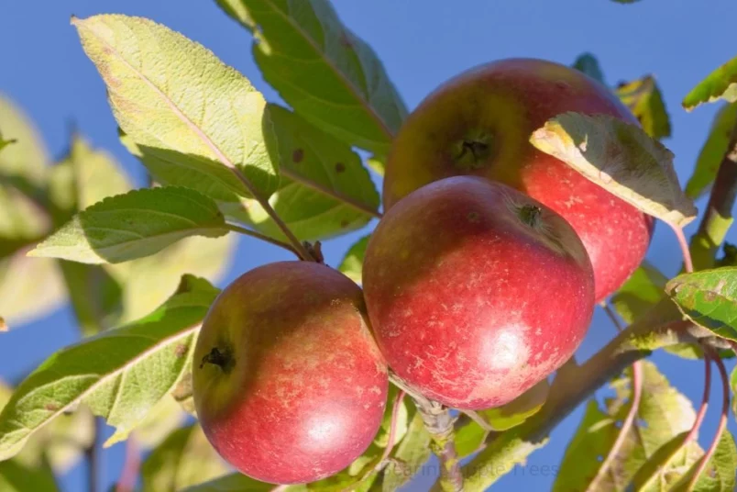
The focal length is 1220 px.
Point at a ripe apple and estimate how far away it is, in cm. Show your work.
Location: (508, 157)
Endpoints: (427, 97), (651, 232)
Size in the image = √((651 - 427)² + (232 - 97)²) = 262 px
Real size ≈ 7.5 cm
Depth = focal length × real size / size in the image = 1220 × 7.5 / 262 = 34.9 cm
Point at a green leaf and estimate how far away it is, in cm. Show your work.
Location: (181, 105)
Endpoints: (74, 17), (275, 189)
Size in the image = √((275 - 74)² + (189 - 17)²) = 265 px
Real size ≈ 7.4 cm
Depth = focal length × real size / size in the image = 1220 × 7.4 / 265 = 34.1 cm
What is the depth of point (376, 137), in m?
0.43
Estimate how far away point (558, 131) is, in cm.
28.4
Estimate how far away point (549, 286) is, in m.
0.29
